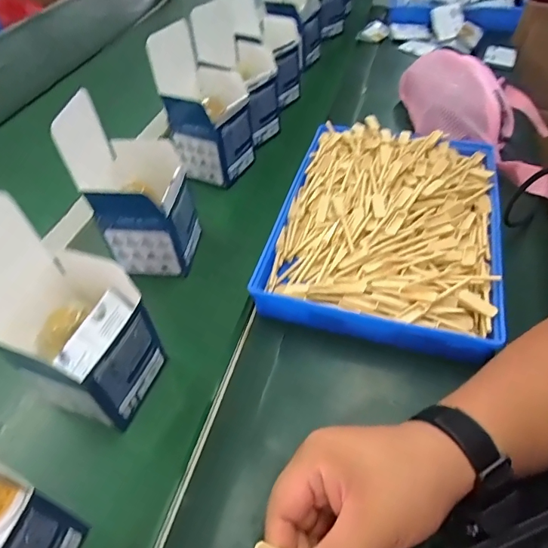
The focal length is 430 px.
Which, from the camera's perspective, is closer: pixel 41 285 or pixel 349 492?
pixel 349 492

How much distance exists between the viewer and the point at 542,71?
844 millimetres

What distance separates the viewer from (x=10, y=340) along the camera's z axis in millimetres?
337

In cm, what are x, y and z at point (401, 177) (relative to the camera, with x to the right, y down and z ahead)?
(15.2, -11.4, 51.1)

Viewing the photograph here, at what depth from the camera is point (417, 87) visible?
0.671 metres

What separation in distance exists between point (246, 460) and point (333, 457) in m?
0.120

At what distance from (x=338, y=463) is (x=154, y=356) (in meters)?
0.208

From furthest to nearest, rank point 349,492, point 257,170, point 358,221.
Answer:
point 257,170
point 358,221
point 349,492

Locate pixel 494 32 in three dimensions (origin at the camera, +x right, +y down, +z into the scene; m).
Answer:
(0.442, -0.486, 0.864)

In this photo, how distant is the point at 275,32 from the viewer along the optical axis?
0.694 meters

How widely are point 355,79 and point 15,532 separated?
836mm

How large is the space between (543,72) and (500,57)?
117 mm

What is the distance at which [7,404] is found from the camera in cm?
38.7

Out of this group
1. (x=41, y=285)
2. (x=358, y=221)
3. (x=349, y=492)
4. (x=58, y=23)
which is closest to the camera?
(x=349, y=492)

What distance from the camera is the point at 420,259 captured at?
443mm

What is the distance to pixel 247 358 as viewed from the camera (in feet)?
1.350

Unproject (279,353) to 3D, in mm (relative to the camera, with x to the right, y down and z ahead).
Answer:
(5, 75, 405)

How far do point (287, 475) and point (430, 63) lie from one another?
640mm

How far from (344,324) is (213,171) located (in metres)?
0.295

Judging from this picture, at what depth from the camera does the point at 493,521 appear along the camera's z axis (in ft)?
0.851

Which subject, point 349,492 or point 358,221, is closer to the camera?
point 349,492

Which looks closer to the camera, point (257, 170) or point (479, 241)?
point (479, 241)

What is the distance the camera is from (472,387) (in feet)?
1.045
